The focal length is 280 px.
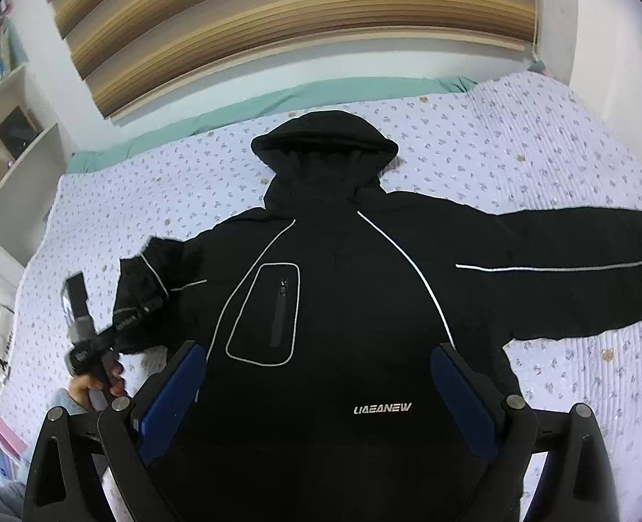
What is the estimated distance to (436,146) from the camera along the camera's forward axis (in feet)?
1.771

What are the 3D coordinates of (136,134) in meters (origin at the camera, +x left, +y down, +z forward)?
(0.695, -0.484, 0.802)

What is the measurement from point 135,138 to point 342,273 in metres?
0.949

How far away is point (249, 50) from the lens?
561 mm

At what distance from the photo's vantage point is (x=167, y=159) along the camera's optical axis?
0.709 m

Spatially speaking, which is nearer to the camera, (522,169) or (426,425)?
(426,425)

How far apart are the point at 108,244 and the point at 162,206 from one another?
0.203m

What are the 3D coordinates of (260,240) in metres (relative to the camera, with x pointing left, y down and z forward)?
(0.108, -0.036, 0.490)

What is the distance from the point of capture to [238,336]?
0.406 meters

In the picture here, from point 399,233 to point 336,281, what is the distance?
129 millimetres

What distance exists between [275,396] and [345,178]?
0.407 metres

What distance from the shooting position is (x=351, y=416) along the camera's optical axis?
0.314m

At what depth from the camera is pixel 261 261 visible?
18.44 inches

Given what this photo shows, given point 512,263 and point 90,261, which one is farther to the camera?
point 90,261

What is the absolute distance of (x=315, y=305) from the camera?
1.347 feet

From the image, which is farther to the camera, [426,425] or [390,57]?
[390,57]

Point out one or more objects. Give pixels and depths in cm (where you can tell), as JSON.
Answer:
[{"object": "bed", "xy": [523, 137], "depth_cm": 42.7}, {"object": "white shelf", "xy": [28, 162]}, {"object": "black hooded jacket", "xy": [335, 290], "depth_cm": 41.6}]

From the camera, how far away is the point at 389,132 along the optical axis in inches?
22.76
